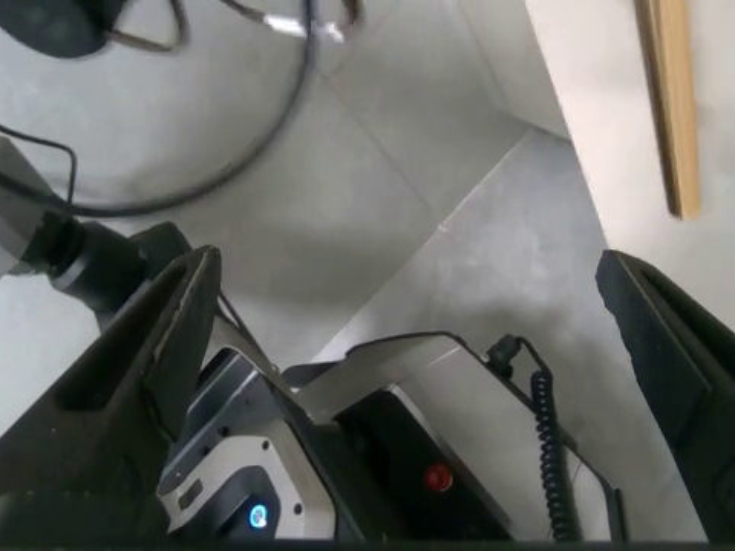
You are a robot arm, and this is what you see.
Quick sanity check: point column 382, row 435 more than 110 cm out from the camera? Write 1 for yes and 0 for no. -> 0
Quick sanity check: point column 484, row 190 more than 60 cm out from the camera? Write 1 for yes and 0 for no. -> 1
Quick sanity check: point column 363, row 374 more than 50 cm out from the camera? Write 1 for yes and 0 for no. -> 1
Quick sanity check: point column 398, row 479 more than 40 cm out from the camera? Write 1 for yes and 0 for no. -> 1
